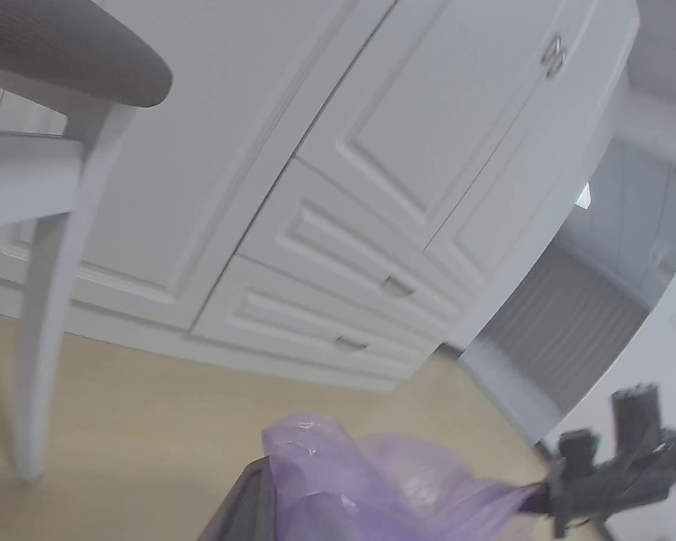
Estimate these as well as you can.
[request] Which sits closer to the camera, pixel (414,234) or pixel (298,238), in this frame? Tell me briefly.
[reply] Pixel (298,238) sits closer.
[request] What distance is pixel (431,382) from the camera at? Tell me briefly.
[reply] Close to 152.7 cm.
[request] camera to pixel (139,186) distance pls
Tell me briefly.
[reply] 36.4 cm, roughly.
